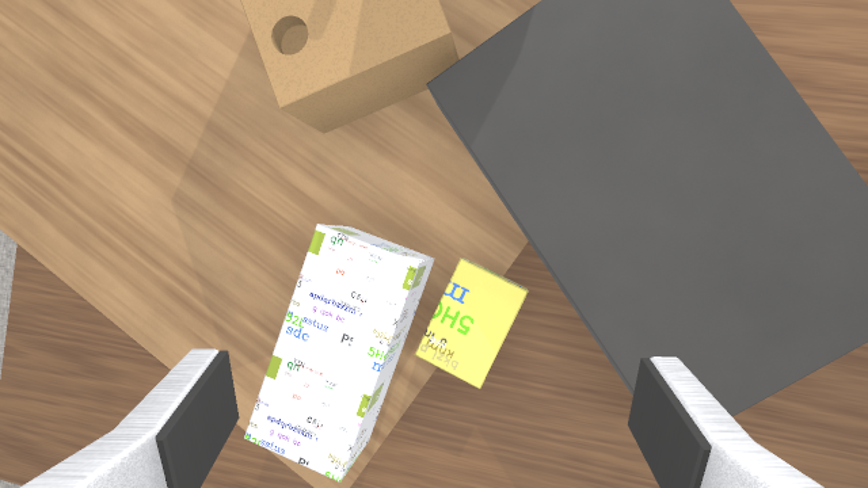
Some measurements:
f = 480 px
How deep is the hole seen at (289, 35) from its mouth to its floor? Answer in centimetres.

1.0

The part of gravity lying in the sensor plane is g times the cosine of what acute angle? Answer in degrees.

81

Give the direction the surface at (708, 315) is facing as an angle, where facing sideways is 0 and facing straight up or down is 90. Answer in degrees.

90

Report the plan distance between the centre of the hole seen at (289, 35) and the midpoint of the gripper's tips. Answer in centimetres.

15.9

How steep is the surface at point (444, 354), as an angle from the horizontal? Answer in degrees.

0

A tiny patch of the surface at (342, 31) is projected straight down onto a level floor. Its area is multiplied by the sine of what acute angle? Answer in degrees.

90

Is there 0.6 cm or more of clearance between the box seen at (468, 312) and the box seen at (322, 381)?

Yes.

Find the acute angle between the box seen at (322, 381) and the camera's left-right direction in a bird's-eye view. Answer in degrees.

70

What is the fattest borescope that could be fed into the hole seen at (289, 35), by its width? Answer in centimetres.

1.9

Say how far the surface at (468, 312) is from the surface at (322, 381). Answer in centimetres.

8.3

